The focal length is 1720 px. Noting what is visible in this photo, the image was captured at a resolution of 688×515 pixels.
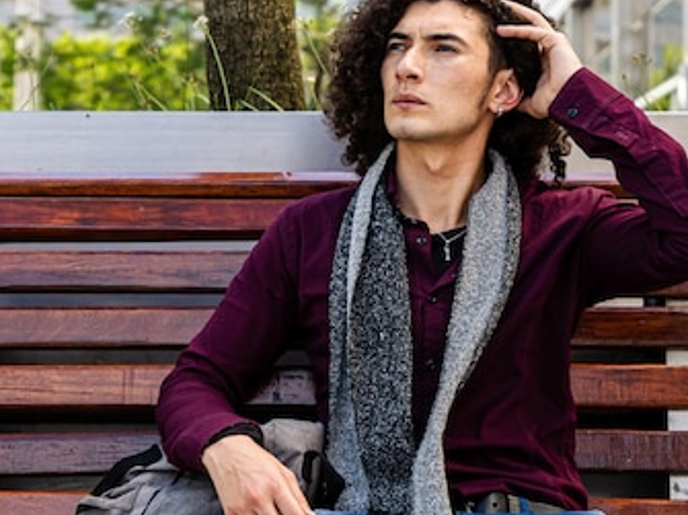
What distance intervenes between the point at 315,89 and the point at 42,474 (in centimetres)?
206

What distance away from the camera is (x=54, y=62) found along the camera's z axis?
485cm

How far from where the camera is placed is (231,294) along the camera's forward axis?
9.60 feet

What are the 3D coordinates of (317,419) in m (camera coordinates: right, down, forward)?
(-0.05, 0.29, 3.10)

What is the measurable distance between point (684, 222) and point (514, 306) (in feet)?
0.99

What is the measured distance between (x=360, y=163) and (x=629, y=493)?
31.8 inches

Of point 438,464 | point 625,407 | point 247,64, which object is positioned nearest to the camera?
point 438,464

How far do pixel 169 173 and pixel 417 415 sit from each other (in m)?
0.86

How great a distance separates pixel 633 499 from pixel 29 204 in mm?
1228

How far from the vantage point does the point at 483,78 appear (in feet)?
9.81

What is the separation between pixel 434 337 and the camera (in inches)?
110

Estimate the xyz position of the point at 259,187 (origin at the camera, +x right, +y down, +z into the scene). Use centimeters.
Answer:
(-16, -13, 325)

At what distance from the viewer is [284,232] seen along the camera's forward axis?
2949 mm

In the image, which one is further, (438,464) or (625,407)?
(625,407)

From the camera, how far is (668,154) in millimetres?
2798

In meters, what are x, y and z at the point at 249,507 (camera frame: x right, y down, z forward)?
(-0.14, 0.38, 2.62)

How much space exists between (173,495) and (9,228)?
27.6 inches

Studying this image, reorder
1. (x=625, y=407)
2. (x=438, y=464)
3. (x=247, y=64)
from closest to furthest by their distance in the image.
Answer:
(x=438, y=464) → (x=625, y=407) → (x=247, y=64)

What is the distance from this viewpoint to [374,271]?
2.81m

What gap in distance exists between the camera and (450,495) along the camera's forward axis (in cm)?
273

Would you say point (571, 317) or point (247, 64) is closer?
point (571, 317)

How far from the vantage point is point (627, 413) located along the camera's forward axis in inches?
129

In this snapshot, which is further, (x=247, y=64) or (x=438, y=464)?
(x=247, y=64)
